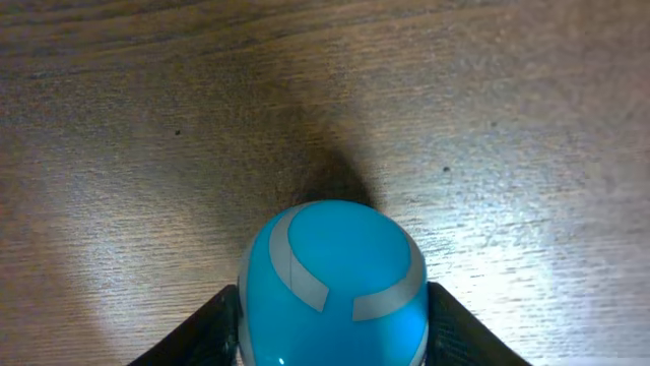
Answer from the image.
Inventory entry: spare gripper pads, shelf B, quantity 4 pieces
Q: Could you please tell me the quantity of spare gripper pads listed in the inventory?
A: 4 pieces
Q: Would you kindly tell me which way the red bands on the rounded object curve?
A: The bands are grey, not red.
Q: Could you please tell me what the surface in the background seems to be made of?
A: It seems to be made of dark brown wood with a visible grain.
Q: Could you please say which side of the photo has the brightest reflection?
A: The brightest reflection is on the right side, towards the bottom.
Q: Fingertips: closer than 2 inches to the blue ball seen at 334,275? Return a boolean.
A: true
